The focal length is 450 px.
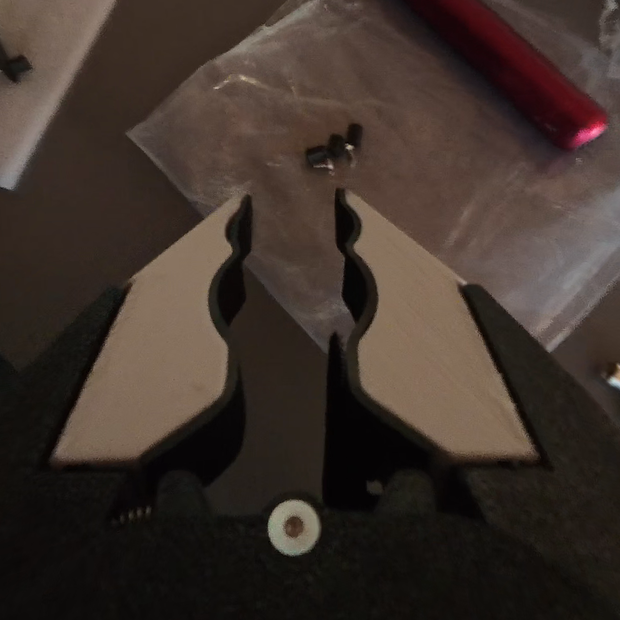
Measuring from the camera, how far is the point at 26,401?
73mm

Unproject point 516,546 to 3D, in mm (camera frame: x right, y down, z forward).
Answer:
(23, 25, 55)

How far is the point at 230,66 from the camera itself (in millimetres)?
185

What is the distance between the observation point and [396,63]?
18.4 cm

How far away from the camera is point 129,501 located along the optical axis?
6.6cm

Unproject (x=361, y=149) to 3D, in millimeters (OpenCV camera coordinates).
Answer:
(22, -69, 180)

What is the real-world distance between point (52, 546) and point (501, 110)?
0.657 feet

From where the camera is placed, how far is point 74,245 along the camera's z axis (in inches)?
7.09

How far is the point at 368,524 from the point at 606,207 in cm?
17.2

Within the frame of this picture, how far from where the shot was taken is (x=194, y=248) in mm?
104

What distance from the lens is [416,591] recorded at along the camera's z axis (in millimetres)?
52

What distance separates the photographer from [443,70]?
0.183m

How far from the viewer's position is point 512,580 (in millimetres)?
53

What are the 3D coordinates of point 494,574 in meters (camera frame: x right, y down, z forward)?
(0.019, 0.027, 0.053)
